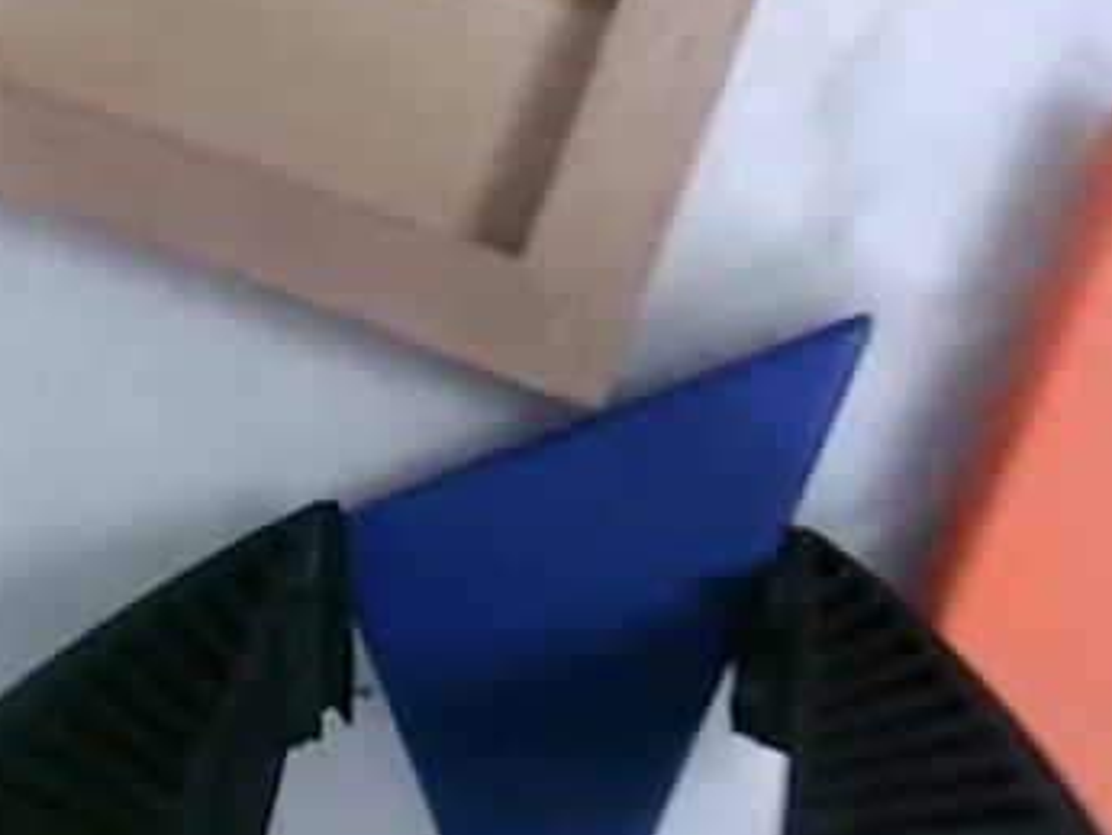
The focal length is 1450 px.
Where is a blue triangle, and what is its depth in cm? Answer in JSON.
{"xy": [601, 659], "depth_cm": 11.4}
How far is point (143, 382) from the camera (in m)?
0.123
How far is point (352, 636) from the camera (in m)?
0.119
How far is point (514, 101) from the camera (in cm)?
11.6
